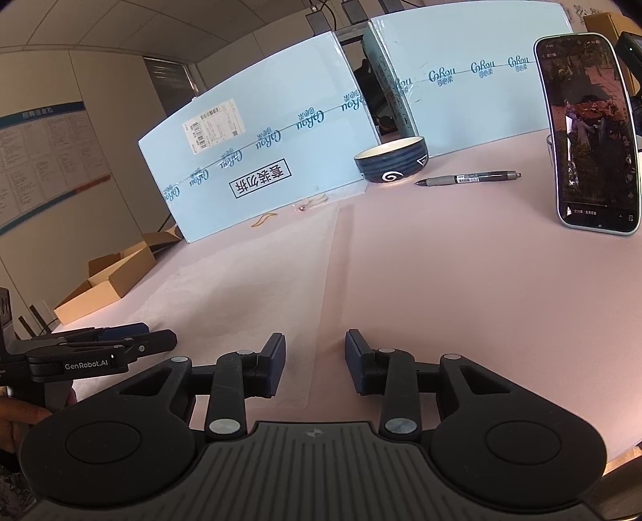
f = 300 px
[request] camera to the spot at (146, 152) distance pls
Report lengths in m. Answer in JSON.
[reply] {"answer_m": 0.56}
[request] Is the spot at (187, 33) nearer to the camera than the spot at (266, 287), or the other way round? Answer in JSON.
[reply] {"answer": "spot at (266, 287)"}
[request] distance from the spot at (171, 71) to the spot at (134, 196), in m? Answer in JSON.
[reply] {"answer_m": 2.26}
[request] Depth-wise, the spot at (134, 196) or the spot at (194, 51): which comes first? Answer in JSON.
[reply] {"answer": "spot at (134, 196)"}
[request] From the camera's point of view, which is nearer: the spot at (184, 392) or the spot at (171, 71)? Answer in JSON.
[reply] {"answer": "spot at (184, 392)"}
